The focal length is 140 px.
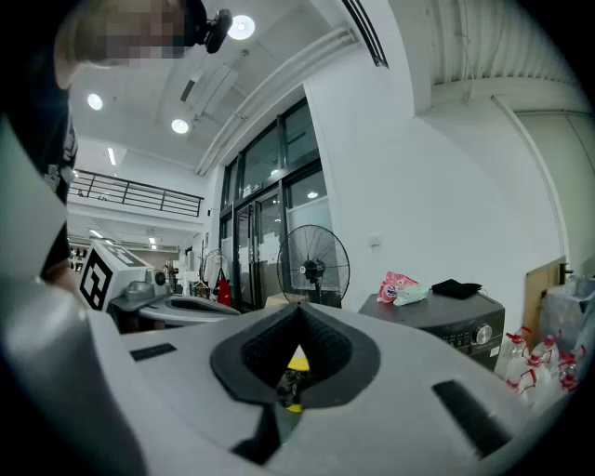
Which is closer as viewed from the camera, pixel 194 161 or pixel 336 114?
pixel 336 114

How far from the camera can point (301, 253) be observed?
168.1cm

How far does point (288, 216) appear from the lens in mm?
2332

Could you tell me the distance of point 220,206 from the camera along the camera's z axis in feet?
12.990

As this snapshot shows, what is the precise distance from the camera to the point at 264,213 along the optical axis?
2710 mm

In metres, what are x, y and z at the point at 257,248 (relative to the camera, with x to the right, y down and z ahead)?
(-0.810, 0.268, 2.717)

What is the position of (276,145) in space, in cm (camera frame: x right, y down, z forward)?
(-51.2, -208.1, 290.7)

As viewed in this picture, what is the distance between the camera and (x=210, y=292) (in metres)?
2.673

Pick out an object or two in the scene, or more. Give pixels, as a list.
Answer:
- machine [458,322]

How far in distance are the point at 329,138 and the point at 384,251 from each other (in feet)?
4.935

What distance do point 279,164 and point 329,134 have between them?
1.350 metres

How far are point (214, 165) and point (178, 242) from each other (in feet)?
10.649

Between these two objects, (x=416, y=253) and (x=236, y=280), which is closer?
(x=416, y=253)

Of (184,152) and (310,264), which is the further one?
(184,152)

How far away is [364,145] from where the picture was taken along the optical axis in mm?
1275

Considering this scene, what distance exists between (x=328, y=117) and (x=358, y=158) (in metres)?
0.905

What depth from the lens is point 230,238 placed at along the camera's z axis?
3.413 m

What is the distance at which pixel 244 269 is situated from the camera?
2937mm
